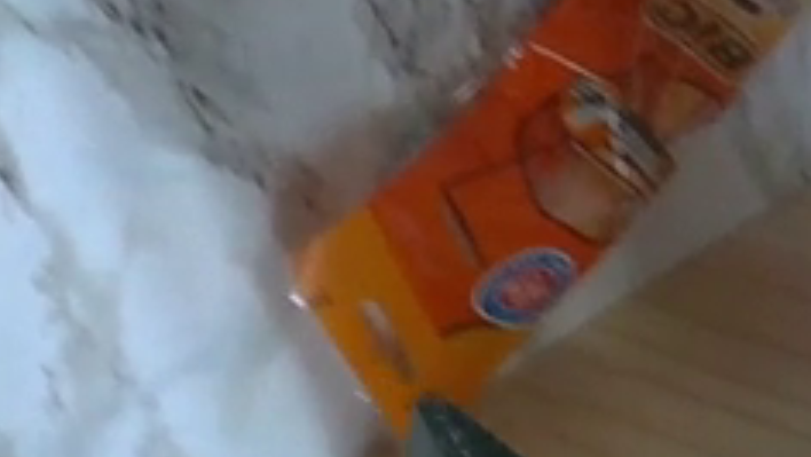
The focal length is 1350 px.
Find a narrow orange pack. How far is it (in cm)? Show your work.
Location: (424, 283)
Opposite edges: (519, 44), (665, 180)
Size in the image = √((665 − 519)² + (180 − 44)²) = 200 px
Physical size ≈ 4.7 cm
Distance from the camera = focal length × physical size ÷ size in the image = 1350 × 4.7 ÷ 200 = 31.7 cm
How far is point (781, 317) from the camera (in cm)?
33.0
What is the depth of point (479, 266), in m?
0.312
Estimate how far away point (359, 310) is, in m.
0.308
